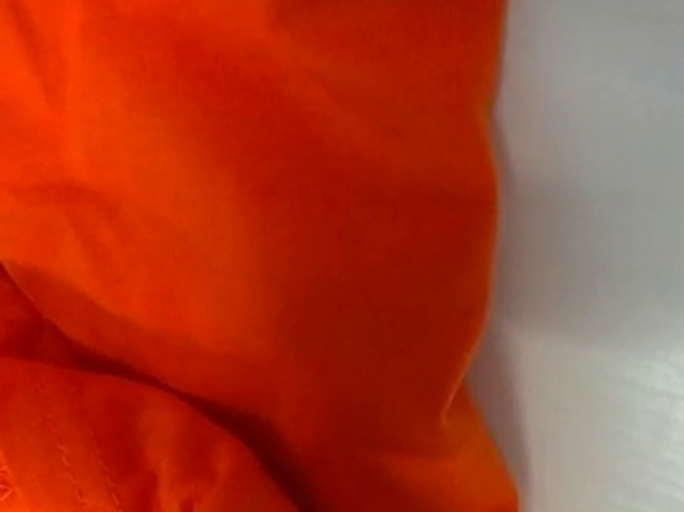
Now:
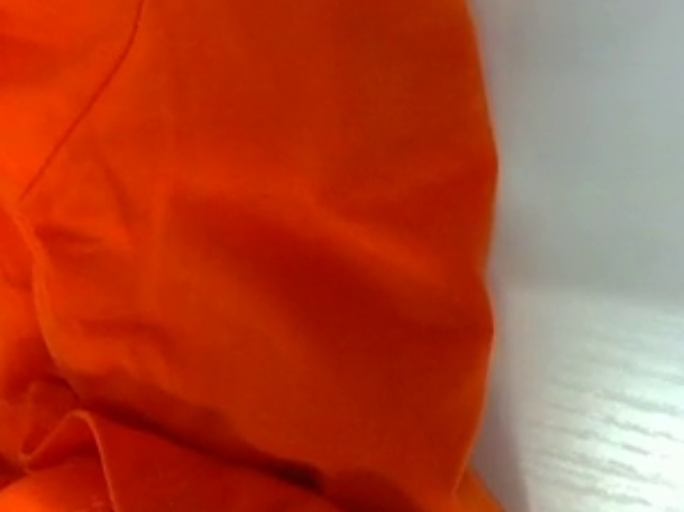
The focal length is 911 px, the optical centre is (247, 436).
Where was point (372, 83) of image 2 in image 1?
out of view
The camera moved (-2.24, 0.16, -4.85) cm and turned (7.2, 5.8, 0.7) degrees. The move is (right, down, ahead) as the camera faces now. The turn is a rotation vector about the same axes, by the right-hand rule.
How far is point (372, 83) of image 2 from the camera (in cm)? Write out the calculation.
In image 1: out of view, so can't triangulate
Depth by eye: about 16.5 cm
